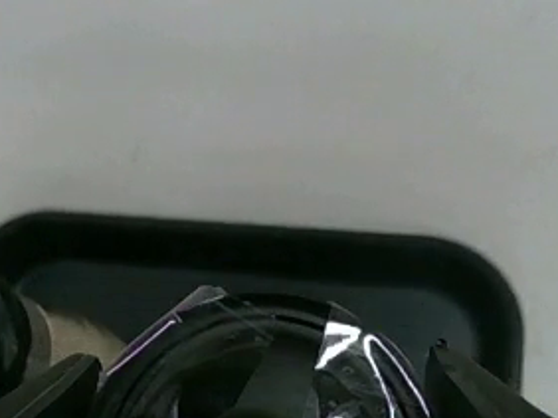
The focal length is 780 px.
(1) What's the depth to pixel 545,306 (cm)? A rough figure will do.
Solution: 31
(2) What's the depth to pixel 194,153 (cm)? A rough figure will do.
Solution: 37
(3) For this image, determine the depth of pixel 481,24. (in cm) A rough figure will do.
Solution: 37
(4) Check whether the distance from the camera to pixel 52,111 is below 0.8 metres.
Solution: yes
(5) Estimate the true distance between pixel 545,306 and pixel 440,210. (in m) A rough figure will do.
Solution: 0.06
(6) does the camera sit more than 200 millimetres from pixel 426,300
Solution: yes
